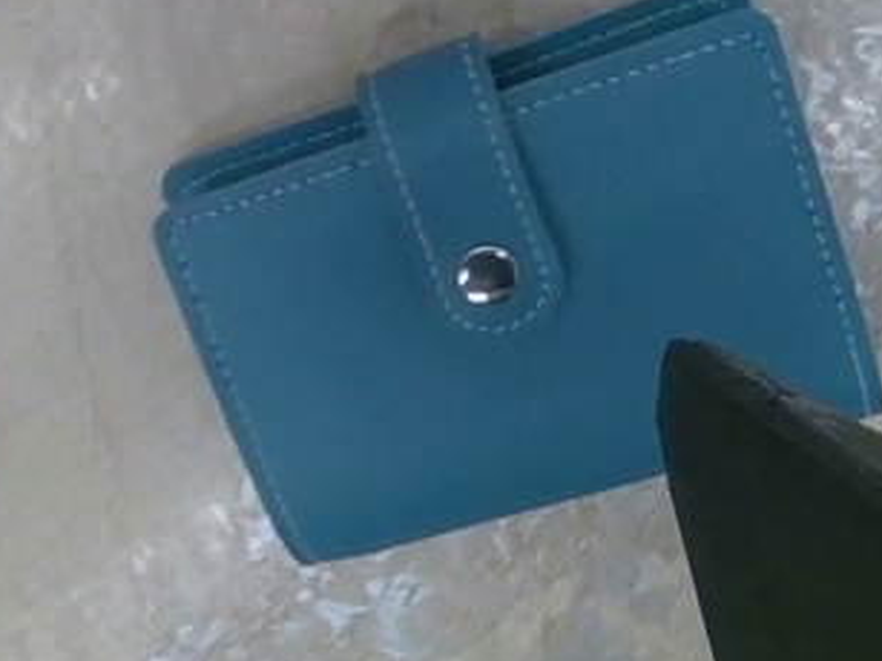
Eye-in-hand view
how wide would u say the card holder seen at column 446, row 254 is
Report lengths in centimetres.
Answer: Close to 10.3 cm.
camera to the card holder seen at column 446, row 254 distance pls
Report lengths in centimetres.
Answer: Depth: 19.7 cm.
